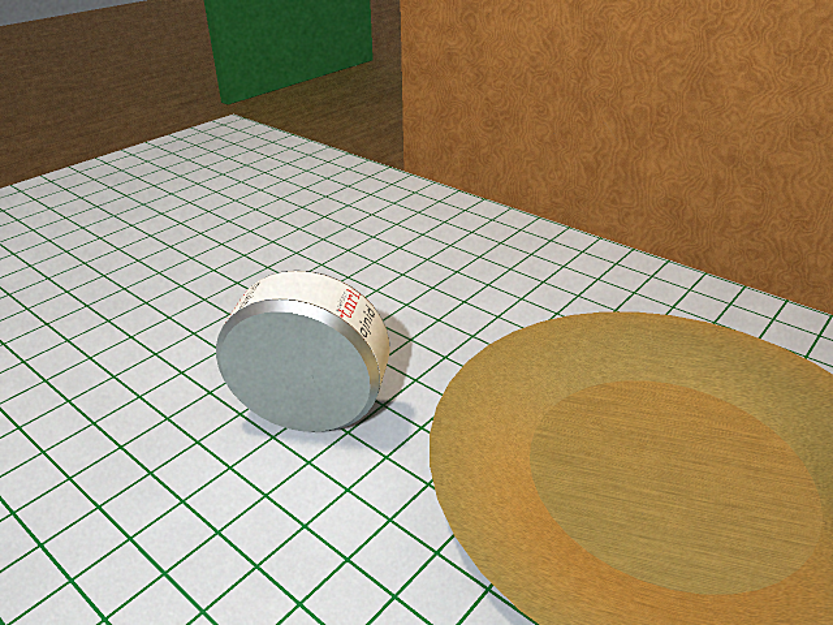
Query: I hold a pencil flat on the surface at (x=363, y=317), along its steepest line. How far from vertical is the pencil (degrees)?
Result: 39
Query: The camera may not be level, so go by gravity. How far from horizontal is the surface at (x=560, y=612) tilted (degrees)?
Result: 14
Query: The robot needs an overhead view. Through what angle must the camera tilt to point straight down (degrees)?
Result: 55
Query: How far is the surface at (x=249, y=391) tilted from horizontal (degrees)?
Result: 90
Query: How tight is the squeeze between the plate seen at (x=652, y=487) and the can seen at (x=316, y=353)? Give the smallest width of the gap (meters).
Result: 0.031
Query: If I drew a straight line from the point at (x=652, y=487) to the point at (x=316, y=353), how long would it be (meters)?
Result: 0.174
